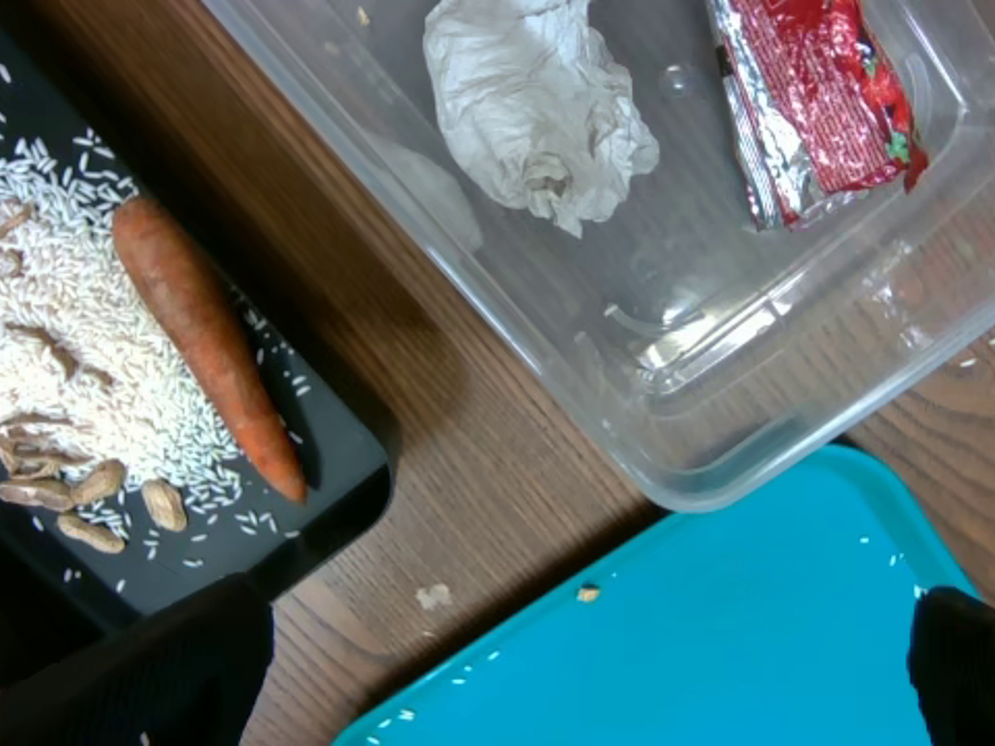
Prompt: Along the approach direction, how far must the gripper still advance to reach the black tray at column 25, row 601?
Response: That'd be 14.0 centimetres.

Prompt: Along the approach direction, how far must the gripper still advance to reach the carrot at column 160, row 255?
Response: That'd be 15.6 centimetres.

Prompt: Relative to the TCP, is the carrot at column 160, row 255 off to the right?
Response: no

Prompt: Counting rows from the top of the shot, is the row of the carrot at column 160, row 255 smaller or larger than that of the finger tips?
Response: The row number is smaller for the carrot at column 160, row 255.

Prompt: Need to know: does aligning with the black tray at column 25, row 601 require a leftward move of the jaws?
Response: yes

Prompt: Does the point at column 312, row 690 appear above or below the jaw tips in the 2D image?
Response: The point at column 312, row 690 appears below the jaw tips in the 2D image.

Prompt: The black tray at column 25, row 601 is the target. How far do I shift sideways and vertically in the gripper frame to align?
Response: Shift 24.0 centimetres to the left and 13.8 centimetres down.

